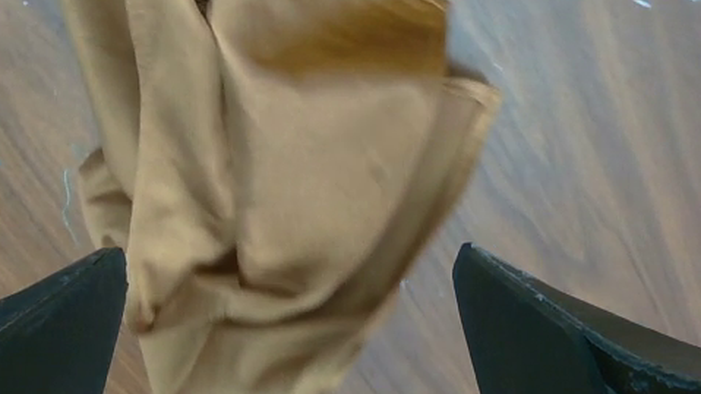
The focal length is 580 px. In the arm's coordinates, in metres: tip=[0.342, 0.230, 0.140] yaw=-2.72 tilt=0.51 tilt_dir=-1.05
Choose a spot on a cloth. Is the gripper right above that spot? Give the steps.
Cloth: at (293, 132)
Spot straight below the gripper: (300, 172)
Gap right in the picture ≈ -0.002 m
Gap up in the picture ≈ 0.014 m
Picture right, in the arm's axes = (cos(yaw), sin(yaw)) = (cos(-2.72), sin(-2.72)) = (-0.912, -0.409)
Picture up, in the arm's axes = (-sin(yaw), cos(yaw)) = (0.409, -0.912)
Move = gap right · picture right + gap up · picture up = -0.002 · (-0.912, -0.409) + 0.014 · (0.409, -0.912) = (0.008, -0.012) m
New position = tip + move = (0.342, 0.230) + (0.008, -0.012) = (0.350, 0.218) m
Distance to move = √(0.008² + (-0.012)²) = 0.014 m
Lined up (within 0.02 m)? 0.014 < 0.02, so yes
